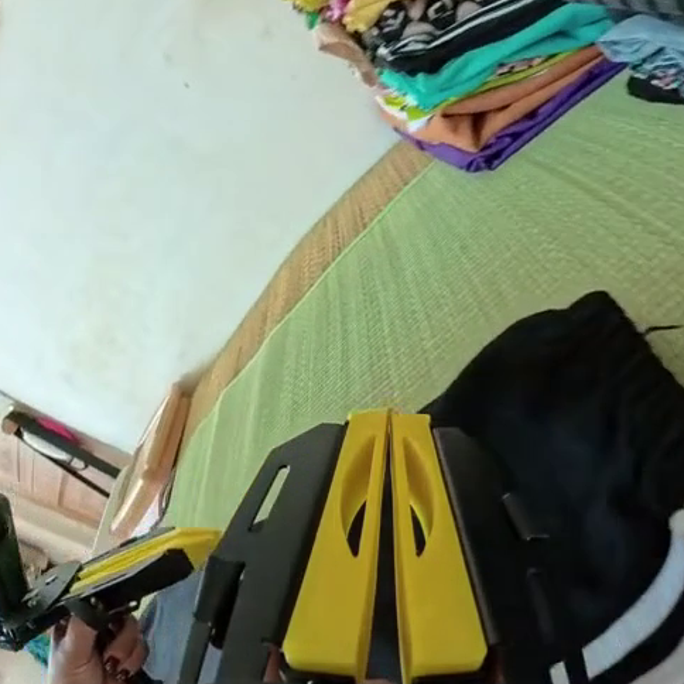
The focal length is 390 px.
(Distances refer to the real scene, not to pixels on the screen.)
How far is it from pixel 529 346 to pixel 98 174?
1166 mm

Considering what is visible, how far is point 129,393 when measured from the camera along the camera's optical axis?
1.346 meters

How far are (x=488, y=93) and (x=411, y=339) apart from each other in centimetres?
32.9

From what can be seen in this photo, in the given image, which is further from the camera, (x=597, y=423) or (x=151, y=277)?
(x=151, y=277)

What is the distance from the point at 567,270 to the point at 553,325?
0.381 ft

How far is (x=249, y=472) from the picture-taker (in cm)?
57.6

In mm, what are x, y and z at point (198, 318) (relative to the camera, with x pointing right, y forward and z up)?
(-443, 1200, 81)

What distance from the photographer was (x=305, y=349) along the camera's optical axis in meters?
0.654

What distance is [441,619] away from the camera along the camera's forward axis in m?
0.055

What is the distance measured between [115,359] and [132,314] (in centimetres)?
20.7

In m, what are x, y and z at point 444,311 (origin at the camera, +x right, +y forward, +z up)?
(0.103, 0.394, 0.032)

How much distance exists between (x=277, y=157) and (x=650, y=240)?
915 millimetres

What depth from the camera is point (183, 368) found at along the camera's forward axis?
4.251ft

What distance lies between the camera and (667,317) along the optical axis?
0.621 feet

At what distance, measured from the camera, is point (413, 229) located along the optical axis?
575mm

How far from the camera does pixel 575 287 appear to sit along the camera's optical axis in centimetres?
26.4

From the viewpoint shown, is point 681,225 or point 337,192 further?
point 337,192

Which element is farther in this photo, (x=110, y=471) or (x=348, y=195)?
(x=110, y=471)

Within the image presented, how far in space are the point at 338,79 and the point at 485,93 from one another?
56.5cm

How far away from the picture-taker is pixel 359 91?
0.876m

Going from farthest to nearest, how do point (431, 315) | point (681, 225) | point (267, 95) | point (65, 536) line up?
point (65, 536), point (267, 95), point (431, 315), point (681, 225)

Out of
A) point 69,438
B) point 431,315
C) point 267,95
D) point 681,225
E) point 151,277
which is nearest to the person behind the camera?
point 681,225

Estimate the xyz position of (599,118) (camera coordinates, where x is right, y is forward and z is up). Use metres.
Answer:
(0.276, 0.356, 0.269)
